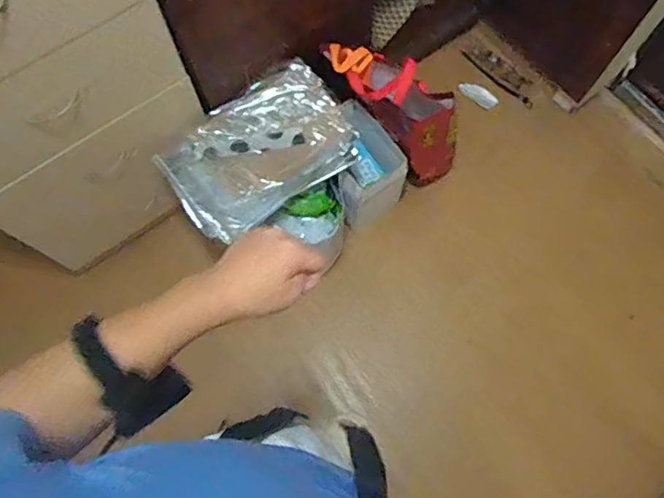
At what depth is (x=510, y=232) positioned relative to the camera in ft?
5.760

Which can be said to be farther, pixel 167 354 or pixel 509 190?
pixel 509 190

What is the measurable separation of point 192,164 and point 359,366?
0.799 m

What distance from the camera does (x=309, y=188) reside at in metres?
1.373

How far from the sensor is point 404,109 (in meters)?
1.282

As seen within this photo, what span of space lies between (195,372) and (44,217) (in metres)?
0.641

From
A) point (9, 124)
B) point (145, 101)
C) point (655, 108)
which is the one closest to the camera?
point (9, 124)

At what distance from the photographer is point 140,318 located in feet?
1.514

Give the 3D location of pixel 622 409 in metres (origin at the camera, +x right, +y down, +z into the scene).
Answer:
(0.791, 0.436, 1.515)

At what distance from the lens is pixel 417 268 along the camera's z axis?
1750 millimetres

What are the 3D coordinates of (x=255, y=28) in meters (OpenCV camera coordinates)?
(-0.164, -0.471, 1.190)

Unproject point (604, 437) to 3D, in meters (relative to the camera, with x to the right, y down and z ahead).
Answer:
(0.728, 0.502, 1.488)

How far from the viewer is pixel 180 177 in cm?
125.6

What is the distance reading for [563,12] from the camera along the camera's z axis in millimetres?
1579

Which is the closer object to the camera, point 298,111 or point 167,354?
point 167,354

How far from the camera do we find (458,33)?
69.42 inches

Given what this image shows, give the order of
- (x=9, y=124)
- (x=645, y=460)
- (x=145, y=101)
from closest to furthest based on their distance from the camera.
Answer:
(x=9, y=124) < (x=145, y=101) < (x=645, y=460)

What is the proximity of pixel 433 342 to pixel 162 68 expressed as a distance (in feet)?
3.551

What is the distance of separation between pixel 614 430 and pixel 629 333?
277 millimetres

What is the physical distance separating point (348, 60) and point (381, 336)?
2.685 feet

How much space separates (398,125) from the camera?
130.9 centimetres

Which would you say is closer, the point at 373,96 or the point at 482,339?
the point at 373,96

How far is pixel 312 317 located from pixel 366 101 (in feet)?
2.332
